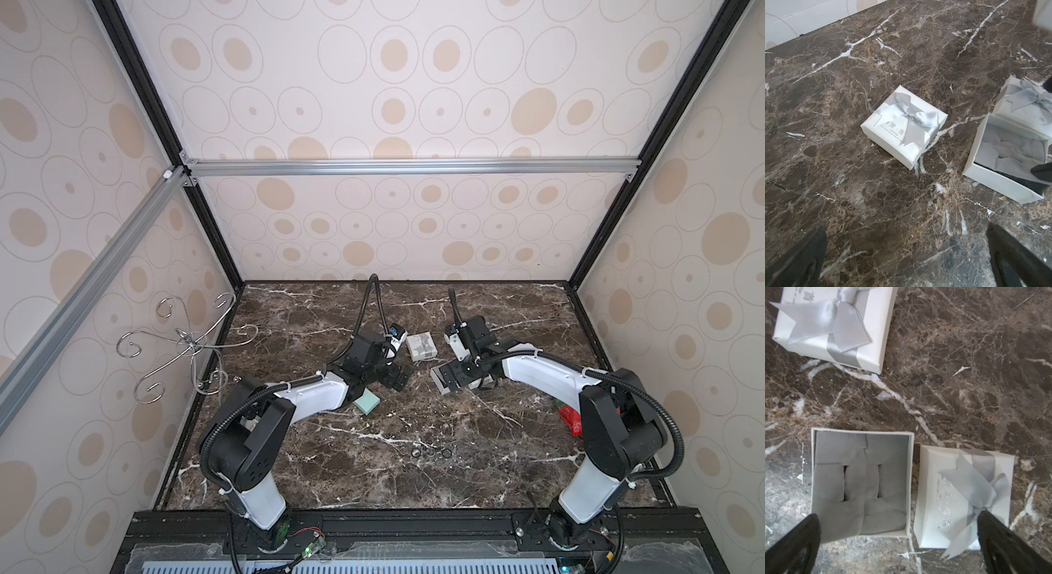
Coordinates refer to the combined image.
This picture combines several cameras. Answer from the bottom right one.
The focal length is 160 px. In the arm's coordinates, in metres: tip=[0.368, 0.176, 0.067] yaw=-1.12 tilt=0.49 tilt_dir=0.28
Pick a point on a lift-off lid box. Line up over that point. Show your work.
Lift-off lid box: pixel (860, 483)
Where the gripper would land: (895, 502)
Gap right in the image ≈ -0.025 m
Gap up in the image ≈ 0.015 m
Image right, in the arm's axes = (cos(yaw), sin(yaw)) = (cos(-1.12), sin(-1.12)) = (0.436, -0.900)
Image up, in the arm's axes = (-sin(yaw), cos(yaw)) = (0.900, 0.436)
Move = gap right × image right + gap up × image up = -0.025 × (0.436, -0.900) + 0.015 × (0.900, 0.436) = (0.003, 0.029) m
New position = tip + move = (0.368, 0.176) + (0.003, 0.029) = (0.371, 0.205) m
Distance to move = √(0.003² + 0.029²) = 0.029 m
Lined up already (within 0.02 m)? 0.029 ≥ 0.02, so no
